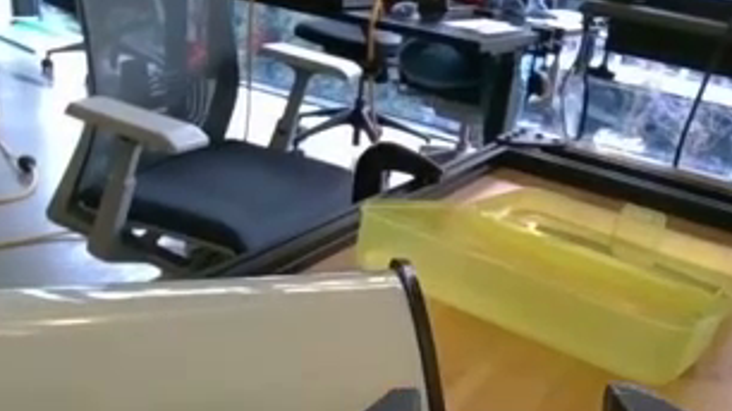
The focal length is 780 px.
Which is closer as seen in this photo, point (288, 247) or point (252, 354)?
point (252, 354)

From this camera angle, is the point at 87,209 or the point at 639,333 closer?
the point at 639,333

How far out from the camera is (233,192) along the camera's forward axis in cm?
162.9

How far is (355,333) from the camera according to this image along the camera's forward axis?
130mm

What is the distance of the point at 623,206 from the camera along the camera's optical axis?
2.419ft

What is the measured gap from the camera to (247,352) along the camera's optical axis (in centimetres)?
12.9

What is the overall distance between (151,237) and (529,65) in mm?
1497

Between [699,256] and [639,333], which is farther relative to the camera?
[699,256]

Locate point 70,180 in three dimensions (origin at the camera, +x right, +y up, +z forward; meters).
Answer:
(-0.601, 0.047, 1.643)

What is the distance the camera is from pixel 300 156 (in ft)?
6.231

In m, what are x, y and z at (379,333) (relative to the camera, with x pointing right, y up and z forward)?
(0.002, -0.022, 0.129)

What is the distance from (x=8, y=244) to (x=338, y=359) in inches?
101.83

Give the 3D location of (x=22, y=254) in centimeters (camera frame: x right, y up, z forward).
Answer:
(-103.9, -15.6, 242.8)

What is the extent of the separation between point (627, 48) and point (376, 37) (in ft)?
4.173

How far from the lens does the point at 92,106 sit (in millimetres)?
1476

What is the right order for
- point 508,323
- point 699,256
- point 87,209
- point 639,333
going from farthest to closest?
point 87,209 → point 699,256 → point 508,323 → point 639,333

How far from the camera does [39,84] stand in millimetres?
4148

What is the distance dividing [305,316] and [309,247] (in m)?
0.404

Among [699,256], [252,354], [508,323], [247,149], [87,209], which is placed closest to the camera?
[252,354]

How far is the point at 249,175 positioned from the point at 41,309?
1.615m

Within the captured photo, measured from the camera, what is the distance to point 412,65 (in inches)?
98.16

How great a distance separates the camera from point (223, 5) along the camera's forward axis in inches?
80.12

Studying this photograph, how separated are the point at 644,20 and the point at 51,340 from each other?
1.114 meters
